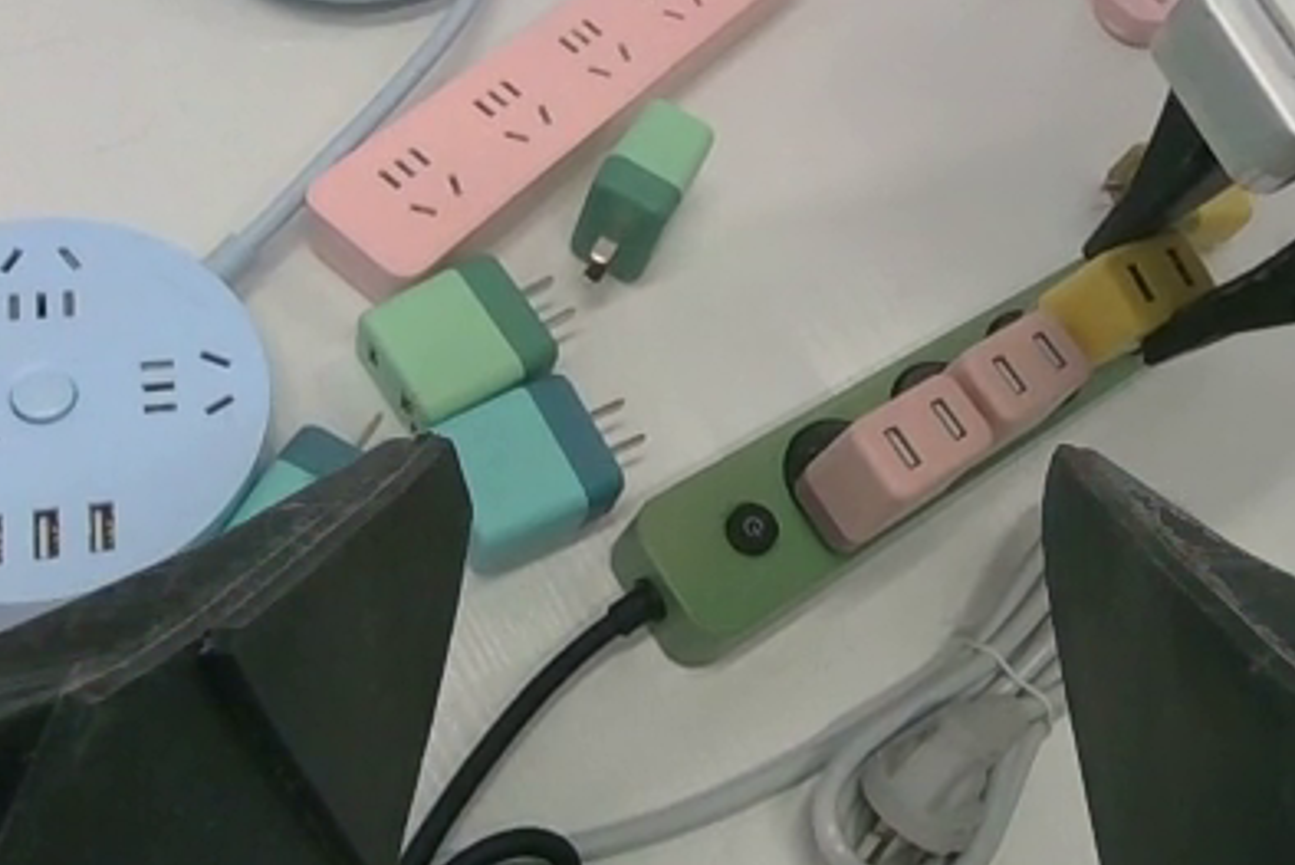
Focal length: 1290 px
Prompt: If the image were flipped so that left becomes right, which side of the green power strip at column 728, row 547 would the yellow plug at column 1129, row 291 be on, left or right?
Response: left

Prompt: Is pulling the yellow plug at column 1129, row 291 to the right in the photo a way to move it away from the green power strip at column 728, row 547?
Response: yes

